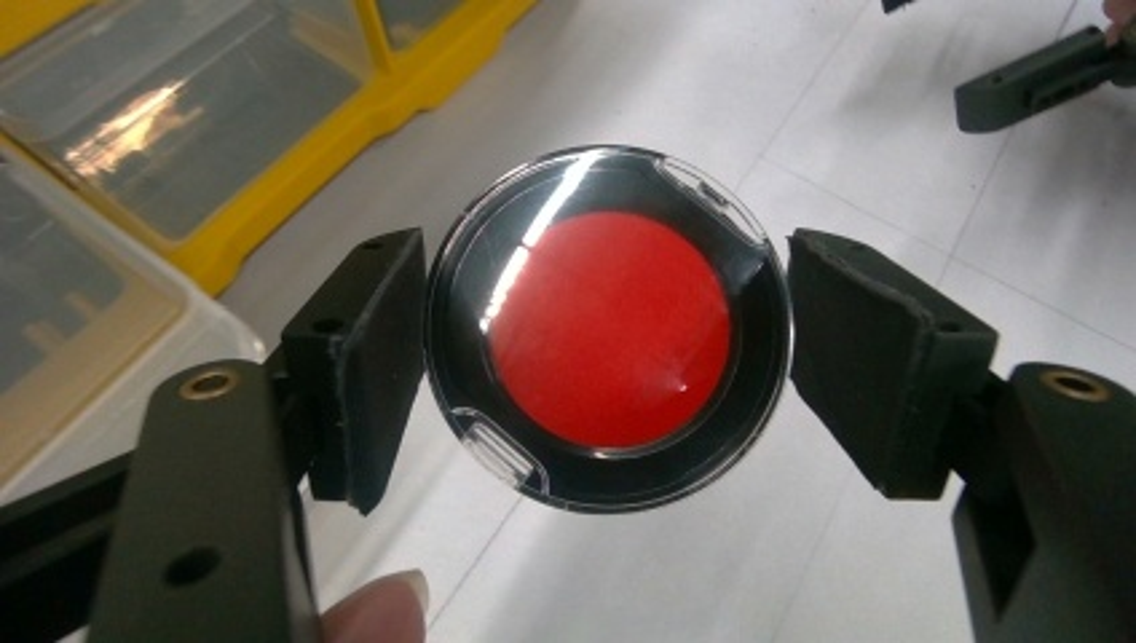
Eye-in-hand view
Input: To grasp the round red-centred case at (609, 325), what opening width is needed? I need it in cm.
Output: Roughly 5.6 centimeters
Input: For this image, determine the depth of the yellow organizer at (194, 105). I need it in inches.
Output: Roughly 10.1 inches
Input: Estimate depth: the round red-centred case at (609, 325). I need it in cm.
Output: Roughly 9.0 centimeters
